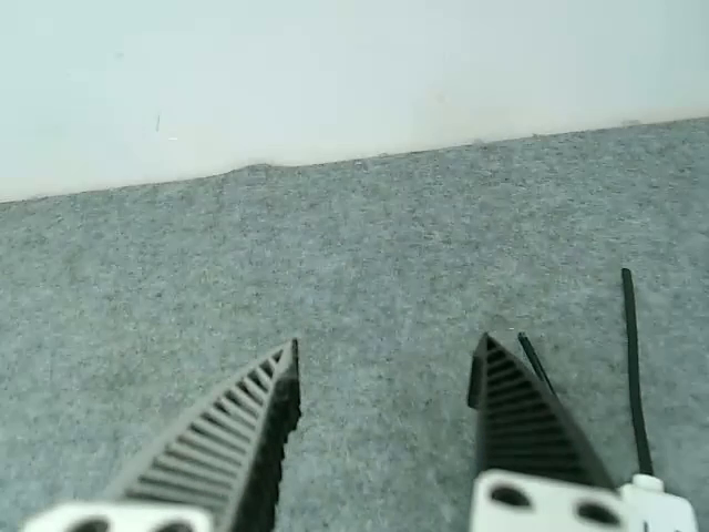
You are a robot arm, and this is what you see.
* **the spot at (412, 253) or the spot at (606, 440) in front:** the spot at (606, 440)
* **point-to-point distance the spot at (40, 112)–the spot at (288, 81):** 19.2 cm
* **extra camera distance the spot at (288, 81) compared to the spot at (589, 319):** 8.0 cm
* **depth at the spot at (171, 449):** 8.8 cm
